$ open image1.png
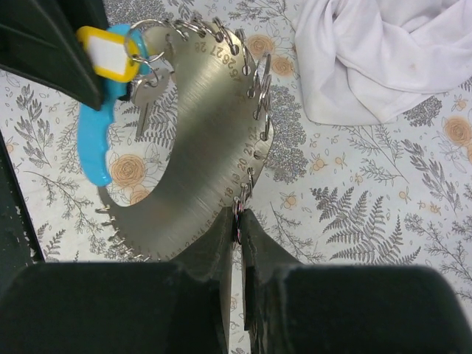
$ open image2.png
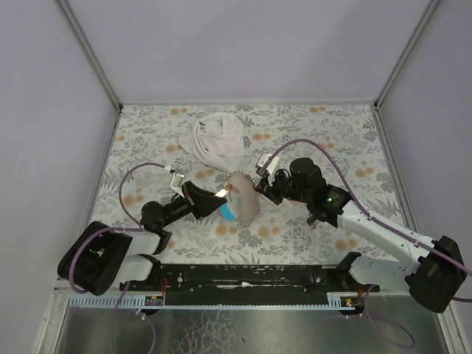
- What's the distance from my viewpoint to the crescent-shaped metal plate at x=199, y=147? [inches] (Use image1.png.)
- The depth is 6.2 inches.
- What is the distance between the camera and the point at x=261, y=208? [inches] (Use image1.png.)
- Approximately 13.0 inches.
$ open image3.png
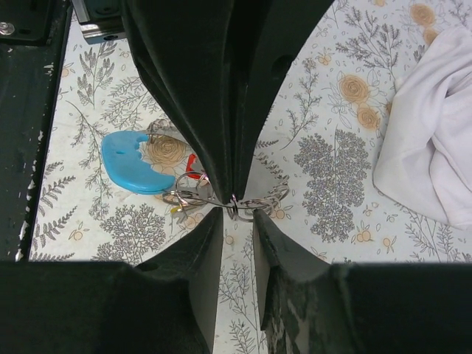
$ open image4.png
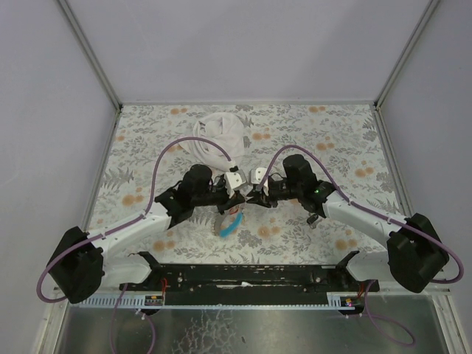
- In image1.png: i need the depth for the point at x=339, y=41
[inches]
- I'd estimate 13.9 inches.
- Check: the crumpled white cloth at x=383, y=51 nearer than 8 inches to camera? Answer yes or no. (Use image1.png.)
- no
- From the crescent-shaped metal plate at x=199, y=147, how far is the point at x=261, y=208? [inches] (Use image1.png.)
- 7.3 inches or so.
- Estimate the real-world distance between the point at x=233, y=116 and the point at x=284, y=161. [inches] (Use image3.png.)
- About 8.3 inches.
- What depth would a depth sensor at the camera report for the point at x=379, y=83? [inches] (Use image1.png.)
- The depth is 14.7 inches.
